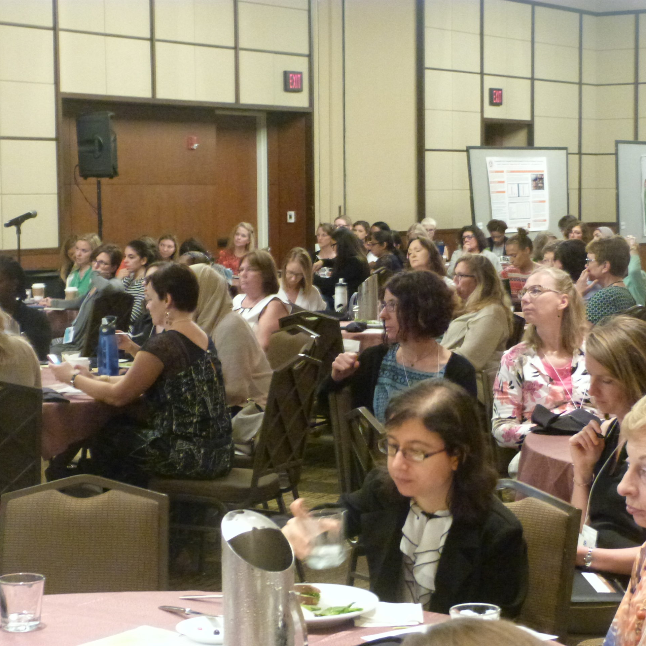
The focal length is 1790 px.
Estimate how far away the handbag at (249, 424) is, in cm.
764.2
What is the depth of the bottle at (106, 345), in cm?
797.6
